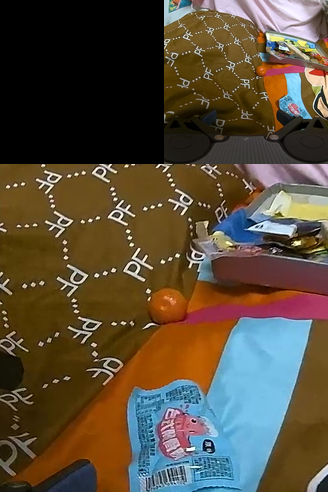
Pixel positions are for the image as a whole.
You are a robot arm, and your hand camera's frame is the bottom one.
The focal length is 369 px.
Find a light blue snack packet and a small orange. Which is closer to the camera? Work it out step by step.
Light blue snack packet: at (180, 438), depth: about 22.2 cm
Small orange: at (167, 304), depth: about 34.4 cm
Compare the depths: 22.2 < 34.4
Closer: light blue snack packet
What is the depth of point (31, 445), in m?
0.20
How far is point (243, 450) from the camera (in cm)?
23.6
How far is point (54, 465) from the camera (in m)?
0.20
